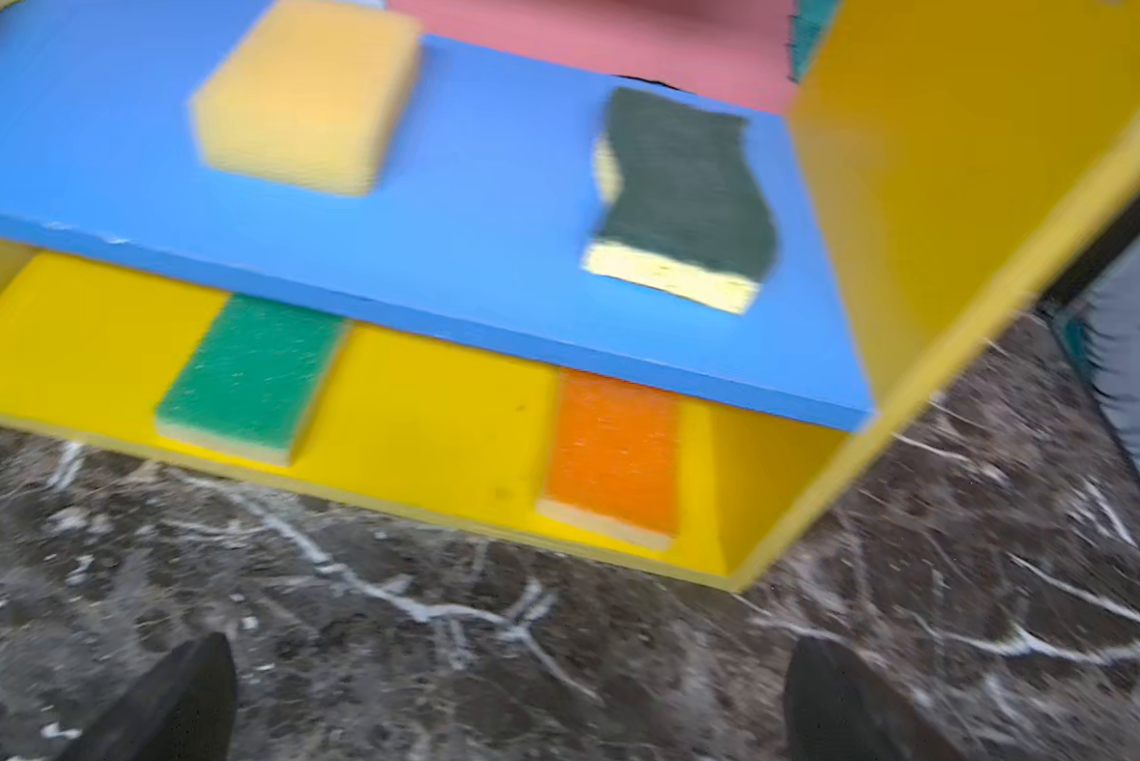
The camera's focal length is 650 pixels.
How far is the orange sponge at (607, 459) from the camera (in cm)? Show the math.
Real size ~ 6.9 cm
Endpoints: (550, 449), (679, 472)
Apparent size = sqrt((679 - 550)**2 + (472 - 449)**2) = 131 px
Depth = focal length * real size / apparent size = 650 * 6.9 / 131 = 34.2 cm
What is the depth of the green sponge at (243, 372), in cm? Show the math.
Real size ~ 6.8 cm
Endpoints: (195, 351), (313, 404)
Apparent size = sqrt((313 - 195)**2 + (404 - 351)**2) = 129 px
Depth = focal length * real size / apparent size = 650 * 6.8 / 129 = 34.3 cm
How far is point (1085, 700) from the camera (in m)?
0.325
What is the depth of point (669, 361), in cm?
23.2
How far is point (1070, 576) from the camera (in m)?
0.372
